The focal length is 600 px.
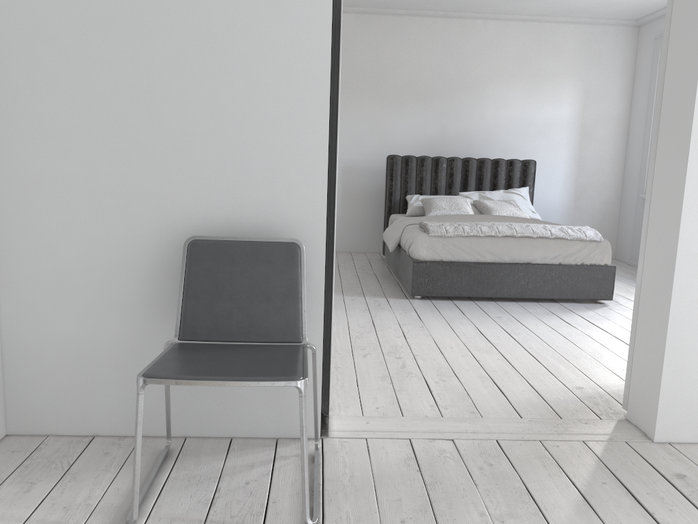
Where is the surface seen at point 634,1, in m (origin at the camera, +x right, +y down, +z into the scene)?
(2.92, -2.64, 6.18)

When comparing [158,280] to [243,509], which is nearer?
[243,509]

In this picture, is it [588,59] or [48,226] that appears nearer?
[48,226]

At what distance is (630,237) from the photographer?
7.11 metres

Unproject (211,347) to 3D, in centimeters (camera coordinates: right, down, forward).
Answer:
(-46, 29, 200)

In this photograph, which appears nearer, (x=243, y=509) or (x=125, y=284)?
(x=243, y=509)

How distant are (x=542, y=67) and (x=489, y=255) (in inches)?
133

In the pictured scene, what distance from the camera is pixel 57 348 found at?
2.26 meters

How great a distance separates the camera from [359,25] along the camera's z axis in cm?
689

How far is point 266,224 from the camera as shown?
222 cm

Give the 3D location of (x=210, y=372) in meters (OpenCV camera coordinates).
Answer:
(-0.40, 0.32, 1.73)

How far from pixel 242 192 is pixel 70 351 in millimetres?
883

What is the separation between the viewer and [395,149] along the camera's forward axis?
7.13m

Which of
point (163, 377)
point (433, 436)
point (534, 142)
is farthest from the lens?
point (534, 142)

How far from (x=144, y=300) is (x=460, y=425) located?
1362mm

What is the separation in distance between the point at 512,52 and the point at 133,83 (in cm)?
584

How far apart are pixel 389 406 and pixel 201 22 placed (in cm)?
173

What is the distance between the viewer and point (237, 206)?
2.20 meters

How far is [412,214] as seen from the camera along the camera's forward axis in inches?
248

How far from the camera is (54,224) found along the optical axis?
2.19m

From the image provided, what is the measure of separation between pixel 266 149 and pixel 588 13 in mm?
5942

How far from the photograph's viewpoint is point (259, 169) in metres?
2.19

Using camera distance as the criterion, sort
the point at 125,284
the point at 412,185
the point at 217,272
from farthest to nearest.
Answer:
1. the point at 412,185
2. the point at 125,284
3. the point at 217,272
